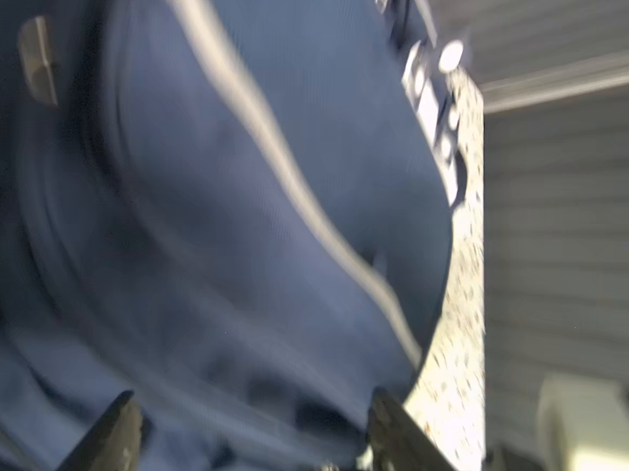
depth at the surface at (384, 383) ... 19.8 centimetres.
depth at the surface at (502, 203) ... 84.4 centimetres.
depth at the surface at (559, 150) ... 79.7 centimetres.
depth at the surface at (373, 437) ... 9.6 centimetres.
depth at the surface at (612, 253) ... 73.2 centimetres.
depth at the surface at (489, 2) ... 60.8 centimetres.
